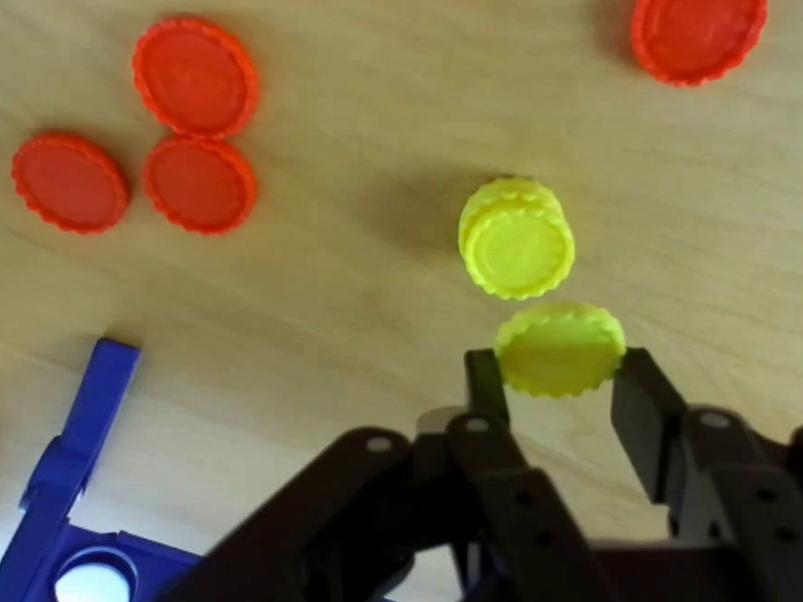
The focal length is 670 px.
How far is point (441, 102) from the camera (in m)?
0.185
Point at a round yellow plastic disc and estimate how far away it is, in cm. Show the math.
Location: (514, 229)
Endpoints: (464, 259), (564, 219)
Span in pixels = √((564 - 464)² + (259 - 219)²) = 108 px
True span ≈ 3.1 cm
Distance = focal length · true span / span in pixels = 670 · 3.1 / 108 = 19.2 cm
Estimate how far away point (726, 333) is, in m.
0.235
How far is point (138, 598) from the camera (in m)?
0.234
